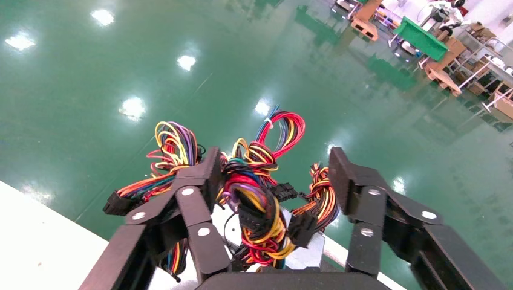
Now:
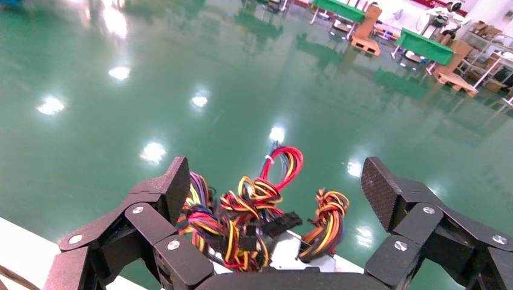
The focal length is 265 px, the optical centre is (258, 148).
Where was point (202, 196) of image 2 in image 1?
[191, 153]
